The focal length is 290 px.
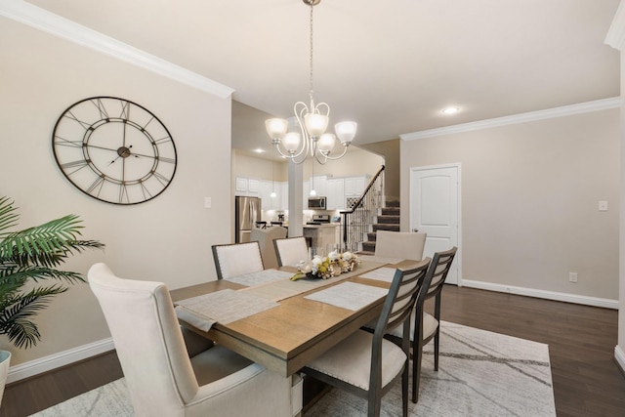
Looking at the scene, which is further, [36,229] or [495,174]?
[495,174]

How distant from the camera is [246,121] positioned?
16.5 feet

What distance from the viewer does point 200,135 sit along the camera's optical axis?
3131 millimetres

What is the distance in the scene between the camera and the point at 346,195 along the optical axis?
812 centimetres

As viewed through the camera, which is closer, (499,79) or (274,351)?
(274,351)

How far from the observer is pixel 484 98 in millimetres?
3541

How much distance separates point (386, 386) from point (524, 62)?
3082mm

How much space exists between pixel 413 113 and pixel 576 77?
1717 mm

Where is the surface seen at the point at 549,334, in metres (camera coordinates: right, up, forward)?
(2.37, -1.26, 2.88)

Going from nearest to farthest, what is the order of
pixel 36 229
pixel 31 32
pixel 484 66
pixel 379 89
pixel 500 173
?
pixel 36 229 → pixel 31 32 → pixel 484 66 → pixel 379 89 → pixel 500 173

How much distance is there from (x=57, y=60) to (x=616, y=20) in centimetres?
418

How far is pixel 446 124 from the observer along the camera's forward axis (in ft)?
15.1

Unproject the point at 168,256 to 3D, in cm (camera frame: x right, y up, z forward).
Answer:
(-142, -47, 284)

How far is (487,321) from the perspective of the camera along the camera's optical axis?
3195 millimetres

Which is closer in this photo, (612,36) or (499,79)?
(612,36)

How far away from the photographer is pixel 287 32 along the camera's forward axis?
2.32m

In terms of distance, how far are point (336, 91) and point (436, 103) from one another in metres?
1.34

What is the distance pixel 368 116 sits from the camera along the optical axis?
423 cm

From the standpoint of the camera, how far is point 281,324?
1.26 meters

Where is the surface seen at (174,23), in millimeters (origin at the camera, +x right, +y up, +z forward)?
(-1061, 1418, 2211)

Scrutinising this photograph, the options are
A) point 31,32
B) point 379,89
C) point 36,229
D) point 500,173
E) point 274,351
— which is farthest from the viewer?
point 500,173

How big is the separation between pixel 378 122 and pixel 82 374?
4.44 m

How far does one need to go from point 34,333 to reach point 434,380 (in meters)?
2.76
